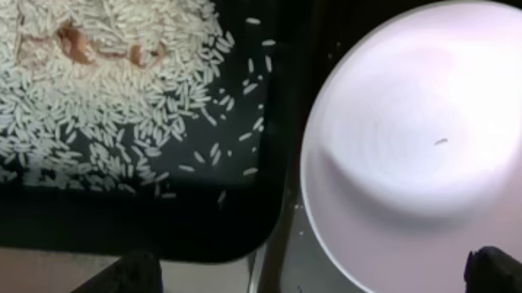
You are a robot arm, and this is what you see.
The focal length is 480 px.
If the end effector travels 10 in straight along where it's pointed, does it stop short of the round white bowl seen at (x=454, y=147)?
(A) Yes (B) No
(B) No
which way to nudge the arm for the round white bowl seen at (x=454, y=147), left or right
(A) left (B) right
(B) right
